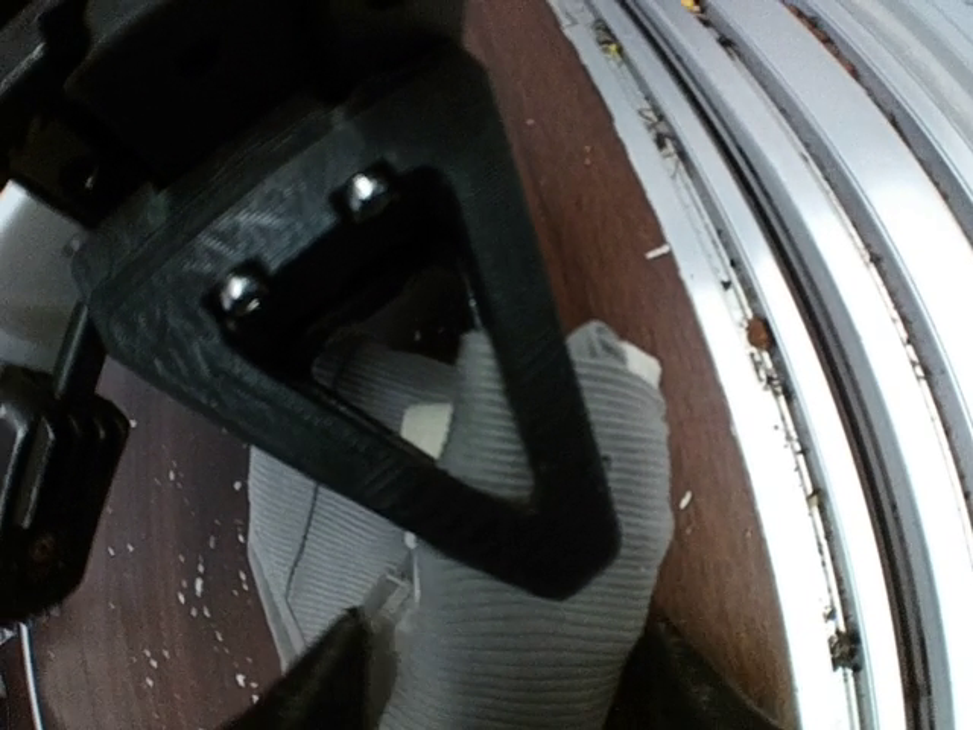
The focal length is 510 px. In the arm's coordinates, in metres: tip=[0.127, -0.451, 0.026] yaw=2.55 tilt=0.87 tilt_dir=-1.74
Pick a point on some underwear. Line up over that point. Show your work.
Underwear: pixel (607, 457)
Spot straight below the gripper: (505, 640)
Error right in the picture: about 0.027 m
Error up in the picture: about 0.032 m
Picture right, in the arm's axes = (cos(yaw), sin(yaw)) = (cos(2.55), sin(2.55)) = (-0.830, 0.558)
Picture up, in the arm's axes = (-sin(yaw), cos(yaw)) = (-0.558, -0.830)
Move = error right * picture right + error up * picture up = 0.027 * (-0.830, 0.558) + 0.032 * (-0.558, -0.830) = (-0.040, -0.011) m
Goal = tip + move = (0.127, -0.451) + (-0.040, -0.011) = (0.087, -0.462) m
Length of the move = sqrt((-0.040)^2 + (-0.011)^2) = 0.041 m
Lined up before the move (within 0.02 m)? 0.041 >= 0.02, so no
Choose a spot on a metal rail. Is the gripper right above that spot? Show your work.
Metal rail: pixel (792, 304)
Spot straight below the gripper: (505, 640)
Error right in the picture: about 0.066 m
Error up in the picture: about 0.072 m
Picture right, in the arm's axes = (cos(yaw), sin(yaw)) = (cos(2.55), sin(2.55)) = (-0.830, 0.558)
Picture up, in the arm's axes = (-sin(yaw), cos(yaw)) = (-0.558, -0.830)
Move = error right * picture right + error up * picture up = 0.066 * (-0.830, 0.558) + 0.072 * (-0.558, -0.830) = (-0.095, -0.023) m
Goal = tip + move = (0.127, -0.451) + (-0.095, -0.023) = (0.032, -0.474) m
Length of the move = sqrt((-0.095)^2 + (-0.023)^2) = 0.098 m
Lined up (within 0.02 m)? 0.098 >= 0.02, so no
